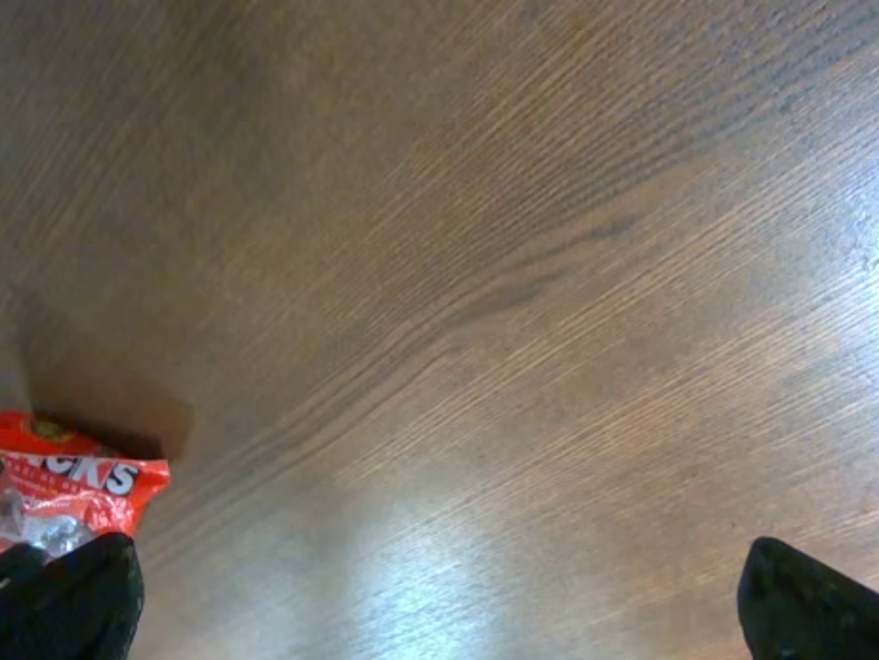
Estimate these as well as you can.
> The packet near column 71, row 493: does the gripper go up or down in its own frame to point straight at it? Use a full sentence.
In the gripper's own frame, pointing straight at the packet near column 71, row 493 requires the gripper to move down.
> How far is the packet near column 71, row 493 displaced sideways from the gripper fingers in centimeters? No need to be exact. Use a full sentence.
Compared with the fingertips, the packet near column 71, row 493 sits off to the side by 21 cm left.
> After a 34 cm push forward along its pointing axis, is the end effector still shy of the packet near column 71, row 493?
nope
